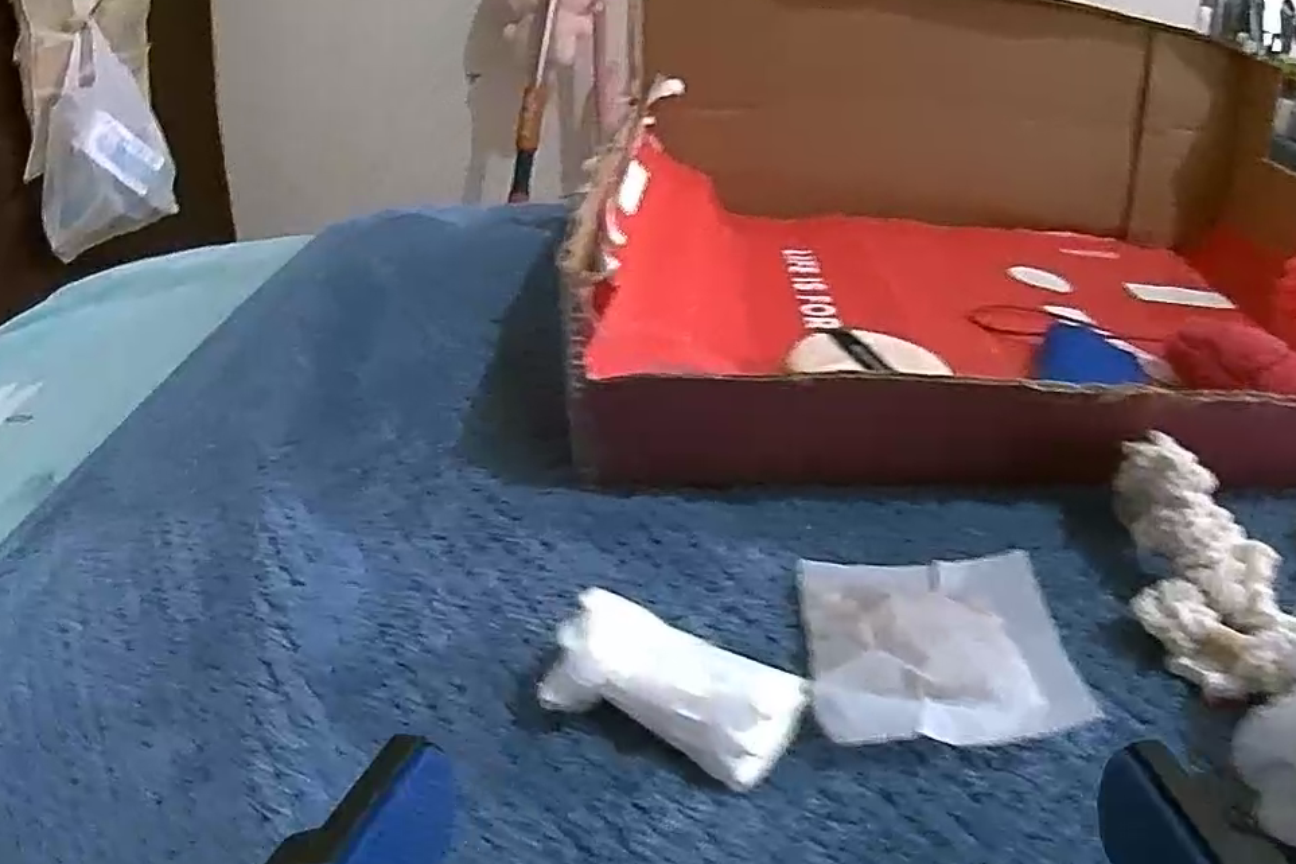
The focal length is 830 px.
If the open cardboard box at [1050, 452] must leave the photo by the nearest side, which way does it travel, right or left? Right
If the image were rotated by four quarter turns, would the open cardboard box at [1050, 452] sit on the left or right? Right
